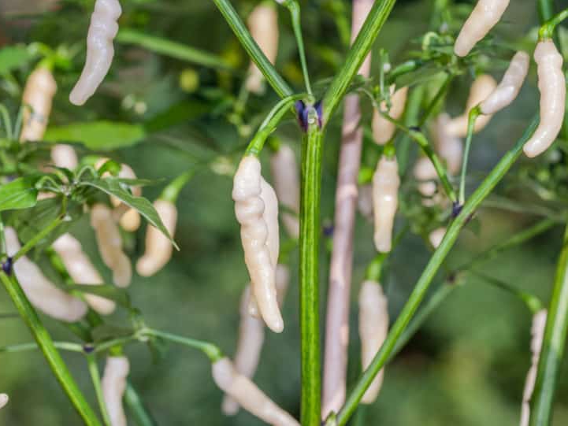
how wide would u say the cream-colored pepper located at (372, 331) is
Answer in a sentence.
The physical width of the cream-colored pepper located at (372, 331) comes out to 0.4 inches.
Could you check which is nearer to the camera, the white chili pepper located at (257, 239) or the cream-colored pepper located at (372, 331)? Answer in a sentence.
When the white chili pepper located at (257, 239) and the cream-colored pepper located at (372, 331) are compared by distance to the camera, the closer is the white chili pepper.
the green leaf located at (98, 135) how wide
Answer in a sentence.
The green leaf located at (98, 135) has a width of 0.4 inches.
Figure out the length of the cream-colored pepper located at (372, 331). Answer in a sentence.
Judging from the image, the cream-colored pepper located at (372, 331) is about 1.6 inches long.
